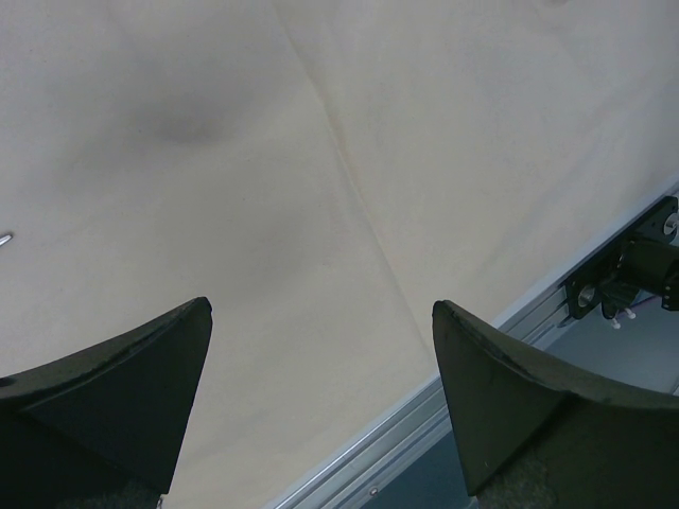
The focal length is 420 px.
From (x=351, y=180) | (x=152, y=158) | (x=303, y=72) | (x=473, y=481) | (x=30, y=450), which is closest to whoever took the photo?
(x=30, y=450)

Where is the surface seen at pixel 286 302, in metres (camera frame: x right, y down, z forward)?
(-0.039, 0.034, 0.324)

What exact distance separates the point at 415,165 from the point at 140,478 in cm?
29.1

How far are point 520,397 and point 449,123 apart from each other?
296 mm

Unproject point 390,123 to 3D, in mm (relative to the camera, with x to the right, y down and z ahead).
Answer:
(40, -102, 311)

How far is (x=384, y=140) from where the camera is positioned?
1.031 ft

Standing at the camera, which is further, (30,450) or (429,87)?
(429,87)

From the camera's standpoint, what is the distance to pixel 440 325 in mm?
140

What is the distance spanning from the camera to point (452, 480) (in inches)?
20.72

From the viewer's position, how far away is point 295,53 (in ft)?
0.866

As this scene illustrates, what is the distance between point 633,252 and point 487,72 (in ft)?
1.042

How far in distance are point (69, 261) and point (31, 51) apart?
113 mm

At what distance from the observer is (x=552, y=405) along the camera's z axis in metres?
0.067

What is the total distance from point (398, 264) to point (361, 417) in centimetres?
15.9

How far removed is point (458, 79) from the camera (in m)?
0.325

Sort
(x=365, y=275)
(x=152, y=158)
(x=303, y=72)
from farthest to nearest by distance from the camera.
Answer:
(x=365, y=275)
(x=303, y=72)
(x=152, y=158)

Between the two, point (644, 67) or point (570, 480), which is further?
point (644, 67)

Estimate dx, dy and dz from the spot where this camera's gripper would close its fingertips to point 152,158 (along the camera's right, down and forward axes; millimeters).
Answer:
(-106, -77, 98)

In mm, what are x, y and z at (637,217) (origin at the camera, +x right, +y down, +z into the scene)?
(369, -51, 507)

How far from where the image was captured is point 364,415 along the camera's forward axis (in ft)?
1.337

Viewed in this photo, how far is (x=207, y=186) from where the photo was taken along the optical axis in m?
0.268

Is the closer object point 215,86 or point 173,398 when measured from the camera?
point 173,398

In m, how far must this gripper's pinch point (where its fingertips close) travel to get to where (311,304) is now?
0.187

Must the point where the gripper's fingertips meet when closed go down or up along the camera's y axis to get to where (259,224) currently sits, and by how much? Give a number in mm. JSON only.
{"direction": "up", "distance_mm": 42}

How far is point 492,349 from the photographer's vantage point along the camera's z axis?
0.096 meters

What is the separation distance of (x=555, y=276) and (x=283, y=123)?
1.187ft

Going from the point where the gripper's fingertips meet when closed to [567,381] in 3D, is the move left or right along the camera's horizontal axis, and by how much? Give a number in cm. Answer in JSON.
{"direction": "right", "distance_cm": 4.8}
